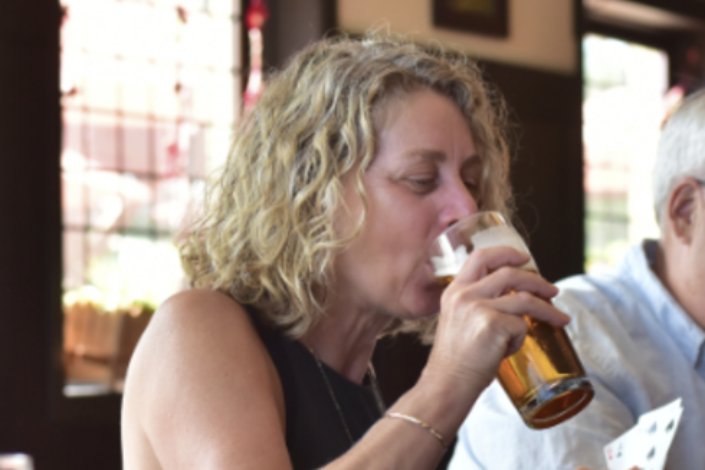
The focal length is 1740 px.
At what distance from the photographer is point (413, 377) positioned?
501 centimetres

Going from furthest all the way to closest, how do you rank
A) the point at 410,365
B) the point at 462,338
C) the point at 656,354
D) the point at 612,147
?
the point at 612,147 > the point at 410,365 > the point at 656,354 > the point at 462,338

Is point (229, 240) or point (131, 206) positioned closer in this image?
point (229, 240)

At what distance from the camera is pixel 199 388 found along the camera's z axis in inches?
65.8

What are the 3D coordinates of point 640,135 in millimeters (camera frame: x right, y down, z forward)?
(1088, -375, 6535)

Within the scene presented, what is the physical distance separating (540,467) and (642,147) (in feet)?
14.8

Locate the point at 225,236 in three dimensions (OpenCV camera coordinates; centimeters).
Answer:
(-14, 0, 196)

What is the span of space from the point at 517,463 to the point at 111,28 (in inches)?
107

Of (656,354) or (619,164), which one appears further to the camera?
(619,164)

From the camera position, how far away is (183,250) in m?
2.06

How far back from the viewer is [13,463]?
89 centimetres

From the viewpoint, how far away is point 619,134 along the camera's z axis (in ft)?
21.1

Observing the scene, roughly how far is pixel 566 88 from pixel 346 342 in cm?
390

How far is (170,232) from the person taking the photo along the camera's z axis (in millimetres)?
4662

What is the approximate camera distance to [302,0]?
4951mm

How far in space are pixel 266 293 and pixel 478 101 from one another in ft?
1.22

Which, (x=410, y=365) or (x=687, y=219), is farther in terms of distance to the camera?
(x=410, y=365)

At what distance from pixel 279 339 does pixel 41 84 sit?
2.47 m

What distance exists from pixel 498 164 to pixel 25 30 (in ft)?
7.53

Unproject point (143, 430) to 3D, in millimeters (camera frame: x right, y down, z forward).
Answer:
(-209, 196, 1746)

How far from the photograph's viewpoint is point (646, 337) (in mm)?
2419

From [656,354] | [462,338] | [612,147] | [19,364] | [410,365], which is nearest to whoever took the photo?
[462,338]

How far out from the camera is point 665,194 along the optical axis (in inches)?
98.9
